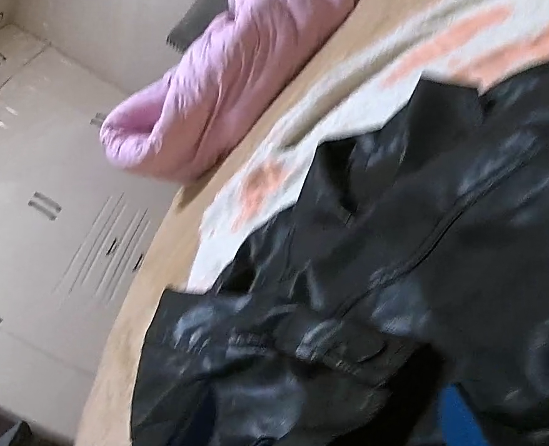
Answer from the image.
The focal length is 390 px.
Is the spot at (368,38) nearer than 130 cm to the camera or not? Yes
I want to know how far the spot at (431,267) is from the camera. 17.2 cm
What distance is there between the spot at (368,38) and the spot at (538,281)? 68.3 cm
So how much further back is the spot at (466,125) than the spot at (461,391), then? 12.3 cm
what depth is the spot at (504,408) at 10.2 cm
